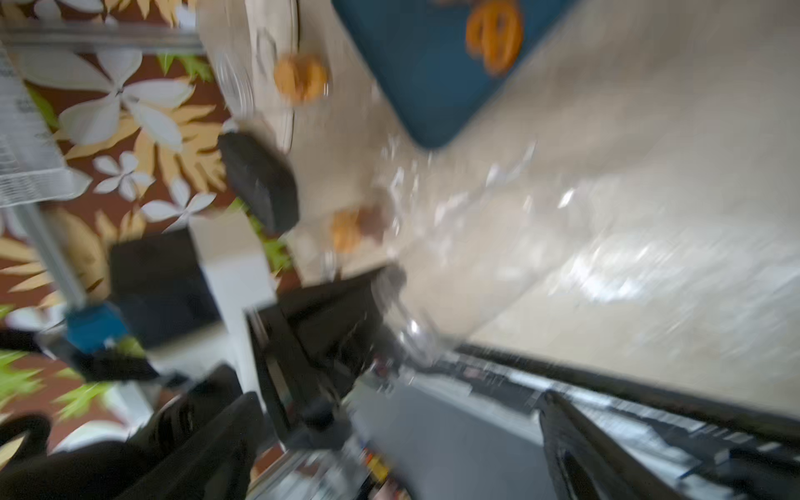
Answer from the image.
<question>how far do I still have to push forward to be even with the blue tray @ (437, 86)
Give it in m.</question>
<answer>0.236 meters</answer>
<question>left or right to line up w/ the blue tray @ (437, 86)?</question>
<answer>right</answer>
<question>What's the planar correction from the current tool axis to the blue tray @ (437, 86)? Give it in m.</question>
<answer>right by 0.034 meters; up by 0.098 meters</answer>
